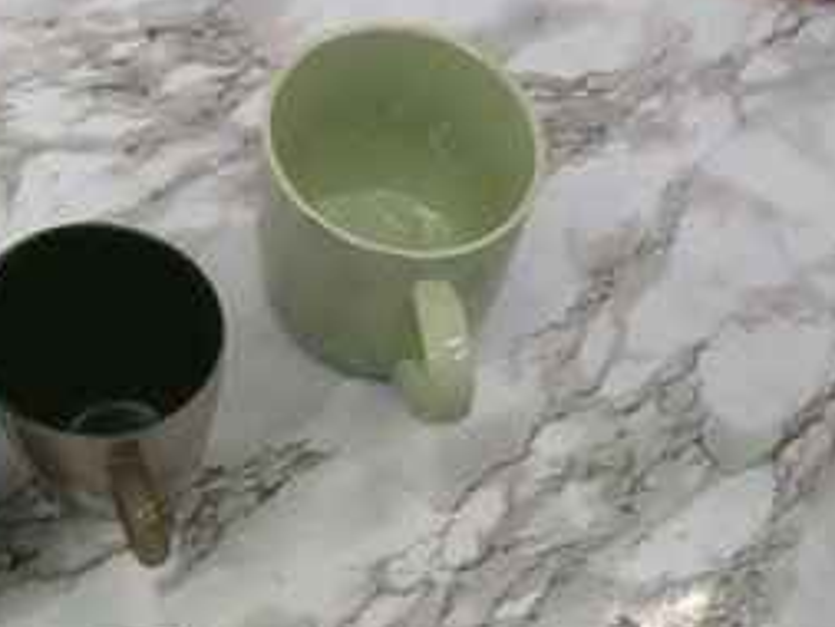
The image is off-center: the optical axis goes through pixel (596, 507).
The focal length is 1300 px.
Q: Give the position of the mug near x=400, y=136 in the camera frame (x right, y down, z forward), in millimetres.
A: (-68, -129, 449)
